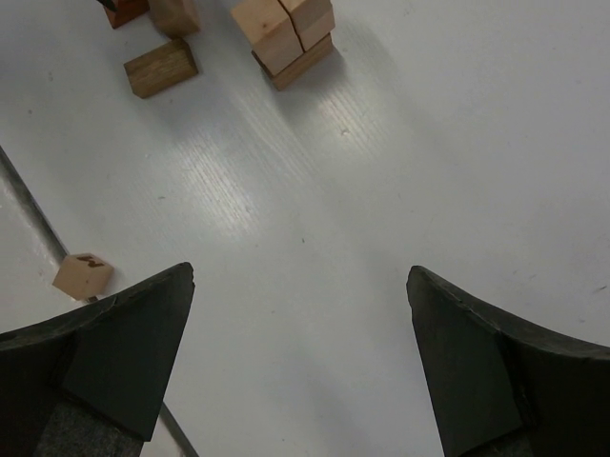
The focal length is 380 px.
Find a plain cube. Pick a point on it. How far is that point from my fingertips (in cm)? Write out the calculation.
Where the fingertips would meet: at (299, 272), depth ≈ 14.9 cm
Plain cube: at (83, 275), depth ≈ 32.5 cm
Ahead = object depth - fingertip depth = 32.5 - 14.9 = 17.6 cm
Right of the fingertips ≈ -19.5 cm
Down from the fingertips ≈ 2.5 cm
Straight-line distance = √(ahead² + right² + down²) = √(17.6² + (-19.5)² + 2.5²) = 26.4 cm
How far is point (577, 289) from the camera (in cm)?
29.6
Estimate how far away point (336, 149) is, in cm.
32.0
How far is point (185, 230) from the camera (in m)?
0.340
